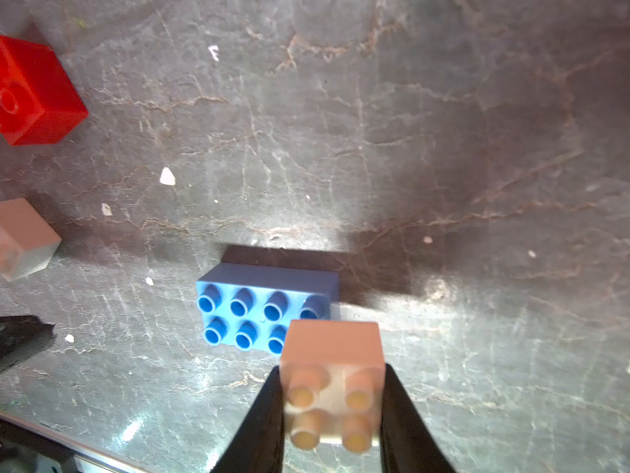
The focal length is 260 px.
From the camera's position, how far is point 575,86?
8.1cm

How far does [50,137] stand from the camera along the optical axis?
138mm

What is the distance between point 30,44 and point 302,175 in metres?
0.13

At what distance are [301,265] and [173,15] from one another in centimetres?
11.1

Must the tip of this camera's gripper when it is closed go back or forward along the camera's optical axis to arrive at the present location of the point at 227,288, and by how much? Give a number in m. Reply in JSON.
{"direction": "forward", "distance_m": 0.026}

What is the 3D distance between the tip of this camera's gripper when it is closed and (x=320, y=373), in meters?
0.02

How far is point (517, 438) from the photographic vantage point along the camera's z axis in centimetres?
12.7

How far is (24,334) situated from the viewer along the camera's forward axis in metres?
0.13

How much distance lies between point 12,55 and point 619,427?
11.78 inches

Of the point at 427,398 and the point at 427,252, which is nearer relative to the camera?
the point at 427,252

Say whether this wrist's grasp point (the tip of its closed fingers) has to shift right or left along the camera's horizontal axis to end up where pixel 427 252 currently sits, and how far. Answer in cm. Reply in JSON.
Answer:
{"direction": "right", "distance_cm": 4.3}

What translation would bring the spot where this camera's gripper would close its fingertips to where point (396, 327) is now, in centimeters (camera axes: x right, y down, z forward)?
(3.5, -0.9, 3.0)

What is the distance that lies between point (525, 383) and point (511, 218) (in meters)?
0.07

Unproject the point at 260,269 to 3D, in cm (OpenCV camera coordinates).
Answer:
(-2.6, 1.5, 13.2)

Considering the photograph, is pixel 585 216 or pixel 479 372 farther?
pixel 479 372

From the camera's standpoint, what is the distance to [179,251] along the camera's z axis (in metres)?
0.15

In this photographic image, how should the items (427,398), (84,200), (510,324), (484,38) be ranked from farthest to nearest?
(84,200) → (427,398) → (510,324) → (484,38)

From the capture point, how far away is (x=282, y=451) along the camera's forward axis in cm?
8.8

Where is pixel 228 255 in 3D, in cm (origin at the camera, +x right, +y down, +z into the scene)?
(-4.5, 0.9, 14.0)

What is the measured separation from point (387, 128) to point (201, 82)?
8.1 centimetres

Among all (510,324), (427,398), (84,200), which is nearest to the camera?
(510,324)

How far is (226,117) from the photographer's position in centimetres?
11.6

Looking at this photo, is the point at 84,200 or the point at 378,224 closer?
the point at 378,224

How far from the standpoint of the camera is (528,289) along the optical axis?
104 mm

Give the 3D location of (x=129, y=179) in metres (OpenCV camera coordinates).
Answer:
(-0.096, -0.028, 0.142)

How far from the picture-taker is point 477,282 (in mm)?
109

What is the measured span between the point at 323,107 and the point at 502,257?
0.09 meters
